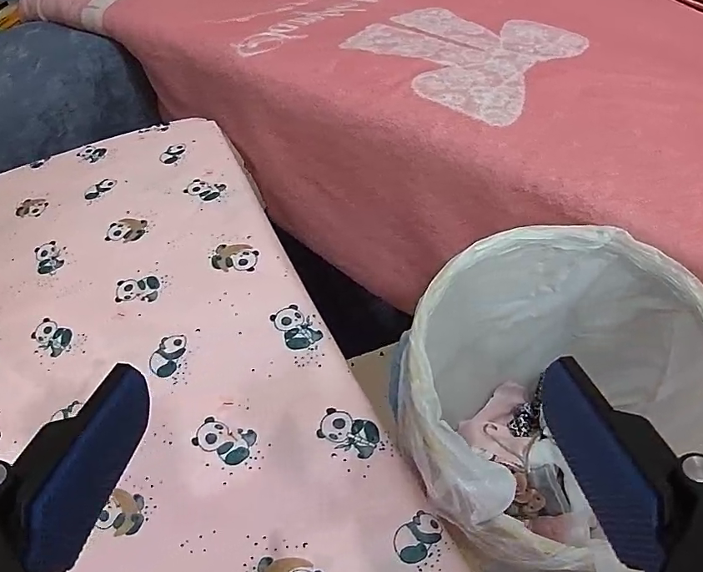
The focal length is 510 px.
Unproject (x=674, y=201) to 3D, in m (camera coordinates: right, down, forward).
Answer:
(0.256, -0.059, 0.345)

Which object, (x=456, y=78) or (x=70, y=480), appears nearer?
(x=70, y=480)

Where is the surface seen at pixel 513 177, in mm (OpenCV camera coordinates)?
(126, -82, 378)

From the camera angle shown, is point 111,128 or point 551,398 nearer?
point 551,398

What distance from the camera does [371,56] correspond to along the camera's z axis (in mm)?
471

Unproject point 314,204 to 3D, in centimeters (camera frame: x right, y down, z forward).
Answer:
(-4.0, -8.8, 54.9)

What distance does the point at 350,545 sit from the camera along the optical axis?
23.6cm

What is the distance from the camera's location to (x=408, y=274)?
51.0cm

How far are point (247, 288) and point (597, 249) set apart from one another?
0.256 metres

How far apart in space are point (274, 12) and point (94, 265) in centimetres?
39.5

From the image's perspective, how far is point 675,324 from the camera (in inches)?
13.15

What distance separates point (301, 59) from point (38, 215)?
296 mm

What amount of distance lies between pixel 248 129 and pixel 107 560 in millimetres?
461

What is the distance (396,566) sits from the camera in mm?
228

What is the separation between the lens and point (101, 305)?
33.2 centimetres

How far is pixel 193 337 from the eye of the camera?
31.9 cm

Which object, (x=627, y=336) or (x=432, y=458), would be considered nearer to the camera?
(x=432, y=458)

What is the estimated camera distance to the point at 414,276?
1.657ft

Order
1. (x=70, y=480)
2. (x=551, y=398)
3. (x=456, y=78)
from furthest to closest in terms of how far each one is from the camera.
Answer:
(x=456, y=78)
(x=551, y=398)
(x=70, y=480)

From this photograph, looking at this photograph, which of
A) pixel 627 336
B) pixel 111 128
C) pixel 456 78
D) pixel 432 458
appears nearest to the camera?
pixel 432 458

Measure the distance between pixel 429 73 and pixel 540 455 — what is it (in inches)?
14.32

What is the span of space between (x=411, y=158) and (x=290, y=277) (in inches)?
6.12

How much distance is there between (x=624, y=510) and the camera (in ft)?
0.250
